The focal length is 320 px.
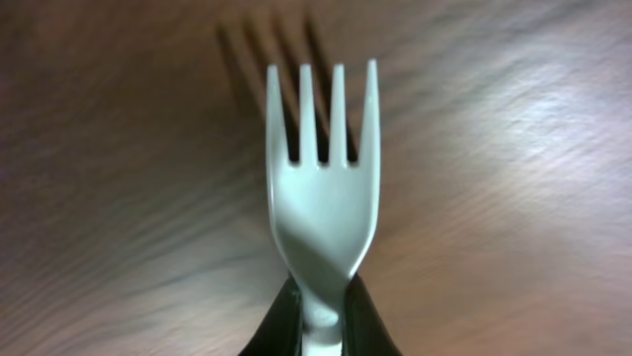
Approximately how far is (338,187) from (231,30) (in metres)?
0.039

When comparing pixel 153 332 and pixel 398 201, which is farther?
pixel 153 332

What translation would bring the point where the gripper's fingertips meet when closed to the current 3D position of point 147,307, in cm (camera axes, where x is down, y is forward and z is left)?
(0.6, 0.6, 5.2)

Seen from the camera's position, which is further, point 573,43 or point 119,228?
point 119,228

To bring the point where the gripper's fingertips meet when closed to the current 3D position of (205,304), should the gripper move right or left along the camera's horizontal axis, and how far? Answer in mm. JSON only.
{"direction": "left", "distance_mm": 33}

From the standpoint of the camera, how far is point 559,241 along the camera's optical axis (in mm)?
87

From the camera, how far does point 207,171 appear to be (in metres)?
0.075

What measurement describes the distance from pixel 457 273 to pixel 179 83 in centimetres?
8.8

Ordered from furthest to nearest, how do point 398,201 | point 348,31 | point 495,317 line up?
point 495,317
point 398,201
point 348,31

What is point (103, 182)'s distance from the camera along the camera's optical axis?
76 mm

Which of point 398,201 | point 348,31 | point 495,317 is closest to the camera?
point 348,31

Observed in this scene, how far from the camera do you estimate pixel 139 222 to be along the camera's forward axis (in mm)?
83

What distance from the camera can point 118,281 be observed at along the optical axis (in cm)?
9.4

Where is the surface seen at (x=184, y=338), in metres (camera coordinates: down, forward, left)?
(0.056, 0.110, 0.045)

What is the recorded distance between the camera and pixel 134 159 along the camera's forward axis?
0.239 ft

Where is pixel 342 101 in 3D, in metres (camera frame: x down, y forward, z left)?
(-0.015, 0.064, -0.006)

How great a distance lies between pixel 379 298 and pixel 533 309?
5.1 centimetres

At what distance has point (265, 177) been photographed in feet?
0.247

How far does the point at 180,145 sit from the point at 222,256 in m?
0.034

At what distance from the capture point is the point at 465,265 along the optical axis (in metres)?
0.091

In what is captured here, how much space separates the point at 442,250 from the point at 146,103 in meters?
0.082

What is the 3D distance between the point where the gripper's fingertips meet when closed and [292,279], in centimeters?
1.0

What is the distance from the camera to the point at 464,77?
6.4 cm

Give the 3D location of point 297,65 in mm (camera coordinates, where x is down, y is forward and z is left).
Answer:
(-22, 62, 3)

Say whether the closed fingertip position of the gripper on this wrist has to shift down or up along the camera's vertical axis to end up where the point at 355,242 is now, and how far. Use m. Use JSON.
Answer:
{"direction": "up", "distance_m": 0.018}

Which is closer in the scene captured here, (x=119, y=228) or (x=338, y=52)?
(x=338, y=52)

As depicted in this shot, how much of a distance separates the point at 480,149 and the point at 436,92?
0.018m
